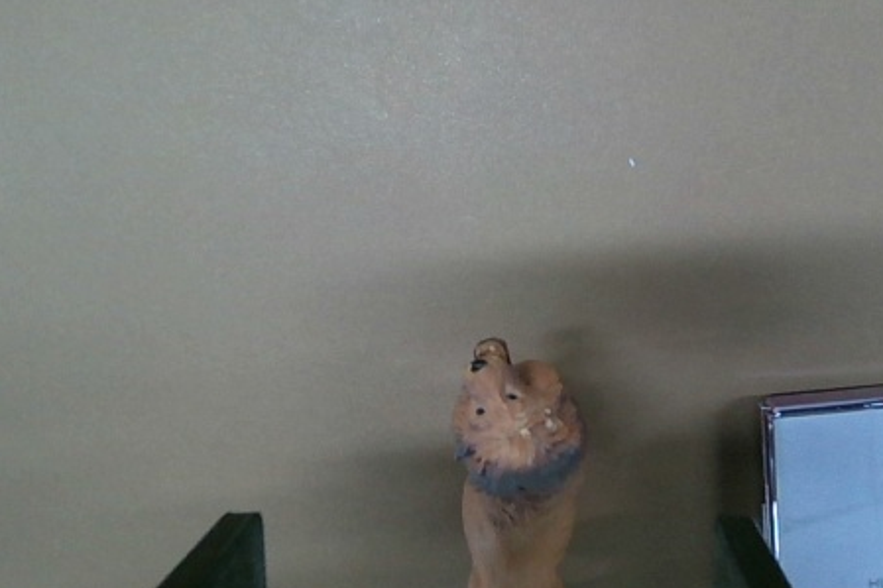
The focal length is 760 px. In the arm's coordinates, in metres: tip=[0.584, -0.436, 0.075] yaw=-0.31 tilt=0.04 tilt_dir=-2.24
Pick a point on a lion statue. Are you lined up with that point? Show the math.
Lion statue: pixel (516, 522)
Going straight down, the gripper lands at: (496, 500)
Gap right in the image ≈ 0.005 m
Gap up in the image ≈ -0.011 m
Image right, in the arm's axes = (cos(yaw), sin(yaw)) = (cos(-0.31), sin(-0.31)) = (0.952, -0.305)
Image up, in the arm's axes = (-sin(yaw), cos(yaw)) = (0.305, 0.952)
Move = gap right × image right + gap up × image up = 0.005 × (0.952, -0.305) + (-0.011) × (0.305, 0.952) = (0.001, -0.012) m
New position = tip + move = (0.584, -0.436) + (0.001, -0.012) = (0.585, -0.448) m
Length of the move = √(0.001² + (-0.012)²) = 0.012 m
Lined up (within 0.02 m)? 0.012 < 0.02, so yes
